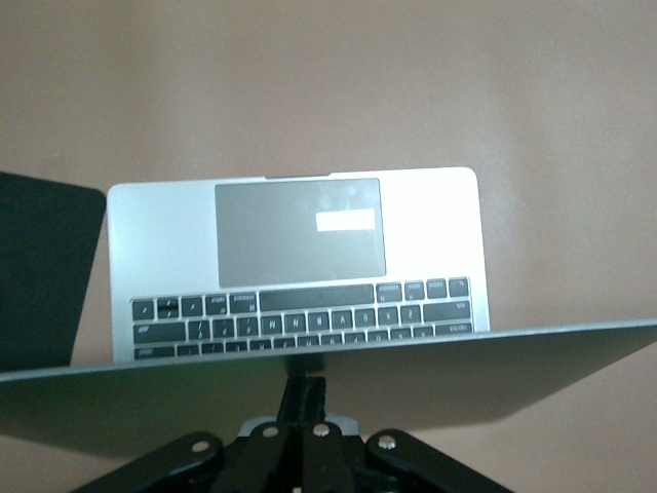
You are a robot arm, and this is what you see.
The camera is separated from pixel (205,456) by 4.2 in.
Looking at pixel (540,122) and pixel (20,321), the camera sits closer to pixel (20,321).
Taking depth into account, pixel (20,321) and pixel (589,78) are 20.9 in apart.
